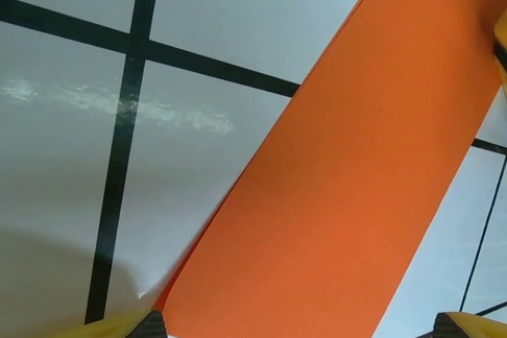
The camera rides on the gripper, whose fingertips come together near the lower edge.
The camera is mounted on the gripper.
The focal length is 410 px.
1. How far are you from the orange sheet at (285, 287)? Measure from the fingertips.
3.5 centimetres.
